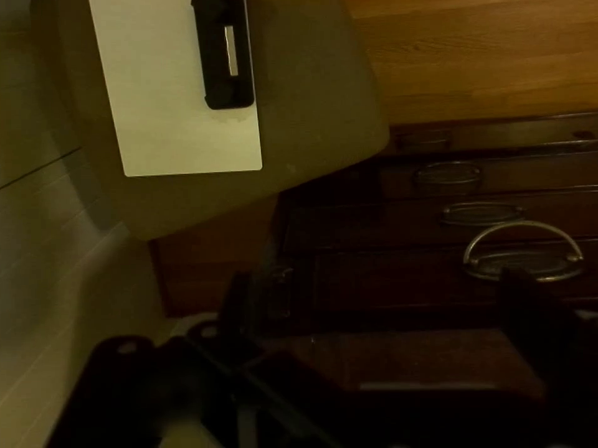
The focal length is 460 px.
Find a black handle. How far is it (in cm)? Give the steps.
Pixel: (222, 32)
Edges: (200, 55), (249, 50)
Apparent span = √((249 − 200)² + (55 − 50)²) = 49 px
Real span ≈ 6.1 cm
Distance = focal length × real span / apparent span = 460 × 6.1 / 49 = 57.3 cm
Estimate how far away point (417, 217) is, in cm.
54.6
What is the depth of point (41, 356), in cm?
77.6
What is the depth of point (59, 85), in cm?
63.3
